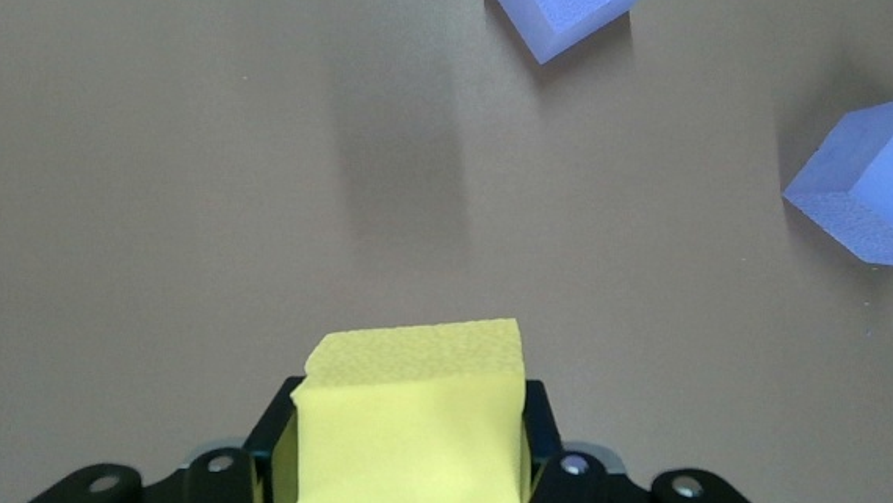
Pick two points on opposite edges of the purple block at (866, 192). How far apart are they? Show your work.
Real size ≈ 8.1 cm
Endpoints: (866, 108), (866, 260)
Size in pixels = 260 − 108 = 152 px
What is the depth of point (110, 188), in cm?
34.6
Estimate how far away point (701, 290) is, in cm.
34.1
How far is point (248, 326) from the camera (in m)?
0.34
